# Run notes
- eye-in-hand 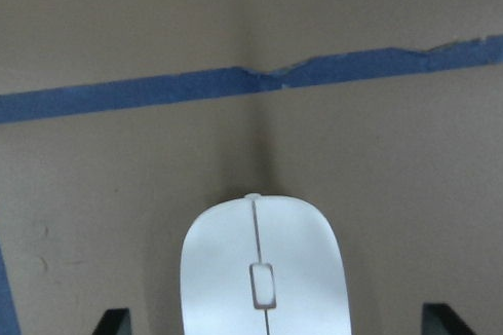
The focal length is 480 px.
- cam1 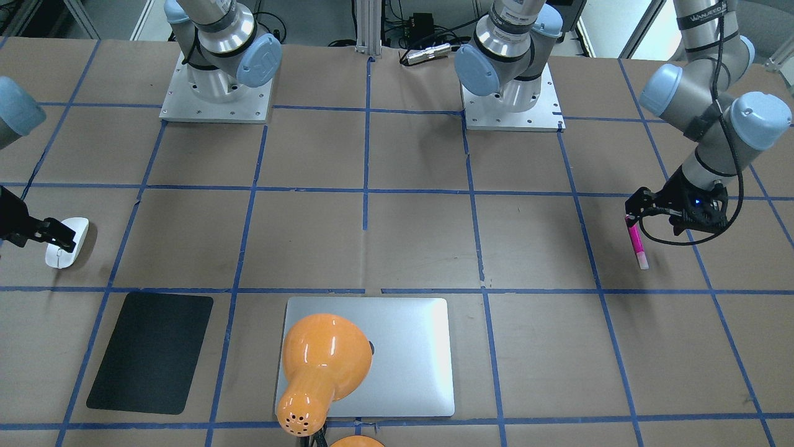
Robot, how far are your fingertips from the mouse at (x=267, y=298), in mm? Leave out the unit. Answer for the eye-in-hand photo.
6
